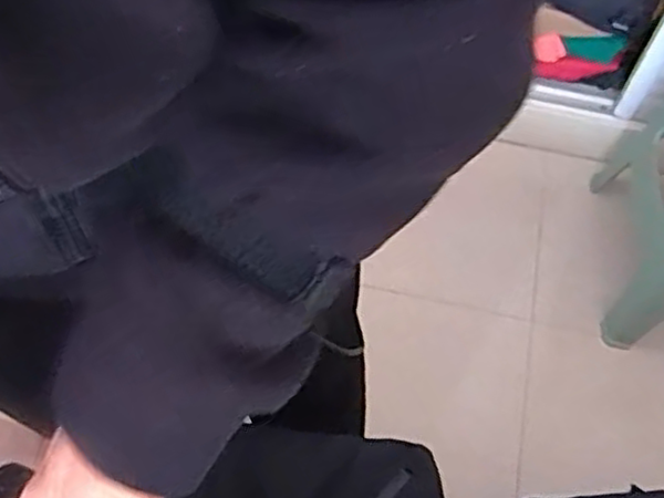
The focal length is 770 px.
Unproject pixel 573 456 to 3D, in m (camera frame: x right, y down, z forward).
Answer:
(0.381, 0.330, 1.199)

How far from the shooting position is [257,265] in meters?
0.29

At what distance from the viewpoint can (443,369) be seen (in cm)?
133.7

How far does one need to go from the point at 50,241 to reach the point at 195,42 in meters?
0.18

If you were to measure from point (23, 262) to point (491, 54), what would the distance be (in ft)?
0.81

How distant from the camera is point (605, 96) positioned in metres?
1.44

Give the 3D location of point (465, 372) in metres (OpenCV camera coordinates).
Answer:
(0.231, 0.217, 1.328)

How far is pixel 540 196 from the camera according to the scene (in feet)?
4.82

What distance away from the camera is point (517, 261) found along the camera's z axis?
1405mm

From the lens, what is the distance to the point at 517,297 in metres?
1.34

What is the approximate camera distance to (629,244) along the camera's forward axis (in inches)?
51.62

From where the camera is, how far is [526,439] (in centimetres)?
124.1

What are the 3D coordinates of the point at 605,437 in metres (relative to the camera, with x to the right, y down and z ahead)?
(0.432, 0.300, 1.202)

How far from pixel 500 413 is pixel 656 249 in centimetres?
36.5

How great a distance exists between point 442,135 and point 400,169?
2.0cm

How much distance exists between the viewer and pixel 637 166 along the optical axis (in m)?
1.33
